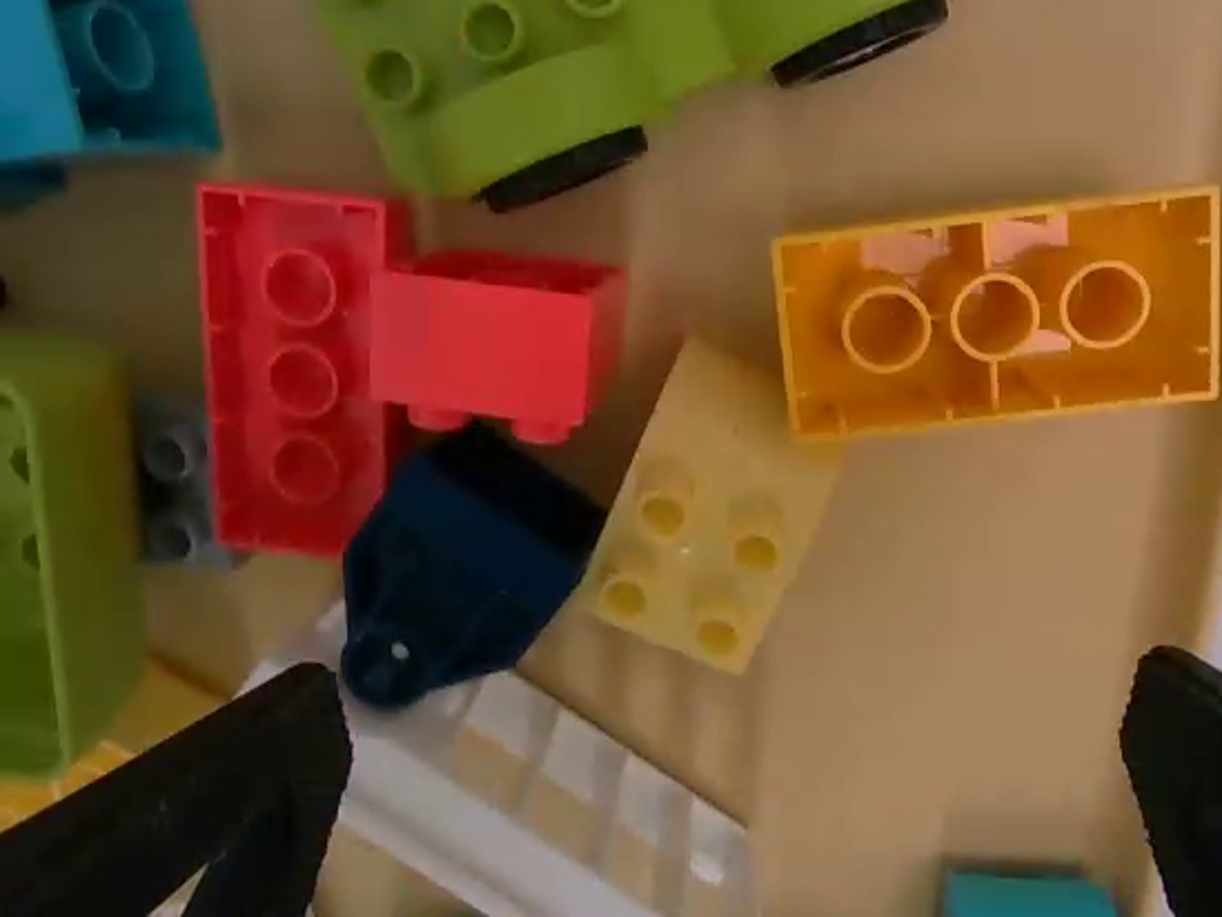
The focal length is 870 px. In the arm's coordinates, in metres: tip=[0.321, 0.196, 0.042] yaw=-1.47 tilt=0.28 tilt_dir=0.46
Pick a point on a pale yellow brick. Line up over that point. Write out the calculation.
Pale yellow brick: pixel (708, 484)
Where the gripper would land: (765, 547)
Gap right in the image ≈ -0.009 m
Gap up in the image ≈ 0.010 m
Image right, in the arm's axes = (cos(yaw), sin(yaw)) = (cos(-1.47), sin(-1.47)) = (0.101, -0.995)
Image up, in the arm's axes = (-sin(yaw), cos(yaw)) = (0.995, 0.101)
Move = gap right × image right + gap up × image up = -0.009 × (0.101, -0.995) + 0.010 × (0.995, 0.101) = (0.009, 0.010) m
New position = tip + move = (0.321, 0.196) + (0.009, 0.010) = (0.330, 0.206) m
Distance to move = √(0.009² + 0.010²) = 0.013 m
Already lined up (within 0.02 m)? 0.013 < 0.02, so yes
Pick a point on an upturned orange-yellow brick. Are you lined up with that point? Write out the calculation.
Upturned orange-yellow brick: pixel (1114, 306)
Where the gripper would land: (765, 547)
Gap right in the image ≈ 0.054 m
Gap up in the image ≈ 0.039 m
Image right, in the arm's axes = (cos(yaw), sin(yaw)) = (cos(-1.47), sin(-1.47)) = (0.101, -0.995)
Image up, in the arm's axes = (-sin(yaw), cos(yaw)) = (0.995, 0.101)
Move = gap right × image right + gap up × image up = 0.054 × (0.101, -0.995) + 0.039 × (0.995, 0.101) = (0.044, -0.050) m
New position = tip + move = (0.321, 0.196) + (0.044, -0.050) = (0.365, 0.146) m
Distance to move = √(0.044² + (-0.050)²) = 0.067 m
Lined up (within 0.02 m)? 0.067 ≥ 0.02, so no
